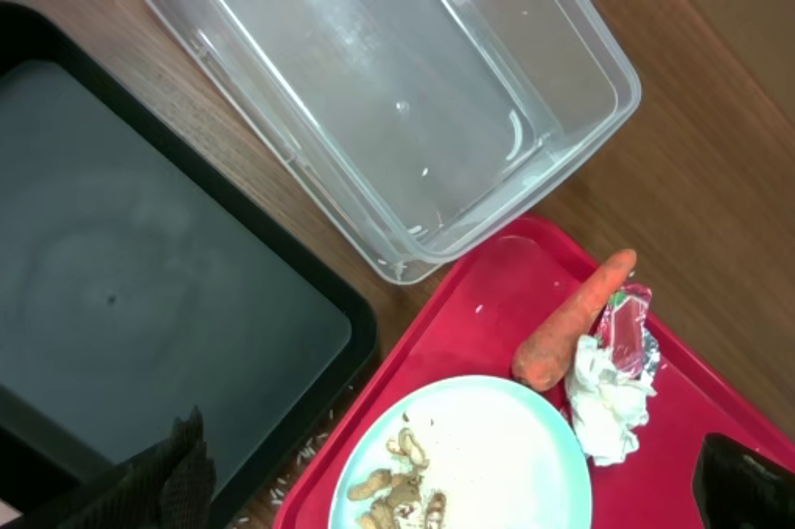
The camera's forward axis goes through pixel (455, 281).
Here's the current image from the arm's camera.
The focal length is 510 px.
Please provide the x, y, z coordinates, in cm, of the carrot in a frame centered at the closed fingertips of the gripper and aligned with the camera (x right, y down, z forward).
(8.6, -0.7, 26.2)
